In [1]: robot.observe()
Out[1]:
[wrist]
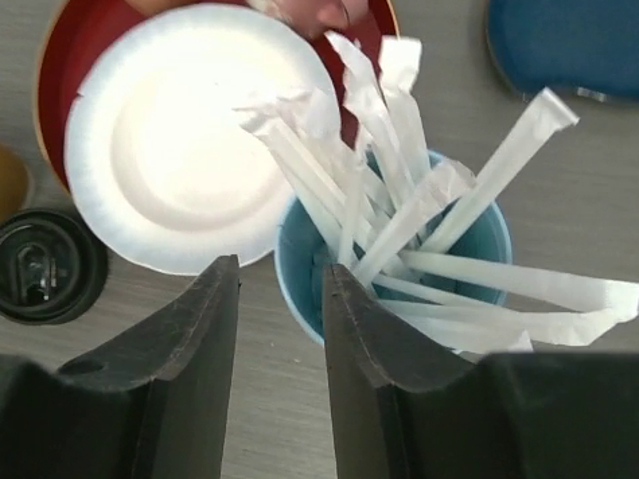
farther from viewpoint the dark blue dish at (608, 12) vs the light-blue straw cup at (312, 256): dark blue dish
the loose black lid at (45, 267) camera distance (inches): 14.8
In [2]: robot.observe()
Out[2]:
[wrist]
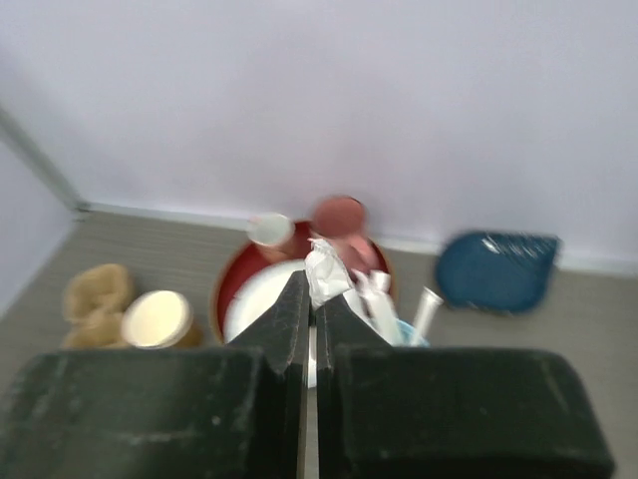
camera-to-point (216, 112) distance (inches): 23.9
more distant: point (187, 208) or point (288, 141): point (187, 208)
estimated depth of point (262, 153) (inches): 25.5
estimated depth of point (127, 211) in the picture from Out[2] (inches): 34.3
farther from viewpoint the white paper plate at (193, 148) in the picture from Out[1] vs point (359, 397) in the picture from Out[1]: white paper plate at (193, 148) in the picture from Out[1]
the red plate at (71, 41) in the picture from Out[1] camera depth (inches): 17.5
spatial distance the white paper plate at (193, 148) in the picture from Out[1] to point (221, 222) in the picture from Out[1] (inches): 2.7
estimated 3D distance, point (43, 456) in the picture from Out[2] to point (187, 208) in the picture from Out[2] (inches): 33.7
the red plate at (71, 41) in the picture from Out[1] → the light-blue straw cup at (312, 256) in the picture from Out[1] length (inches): 12.9
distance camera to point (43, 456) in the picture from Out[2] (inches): 1.1
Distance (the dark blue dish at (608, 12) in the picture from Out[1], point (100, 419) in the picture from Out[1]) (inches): 18.3
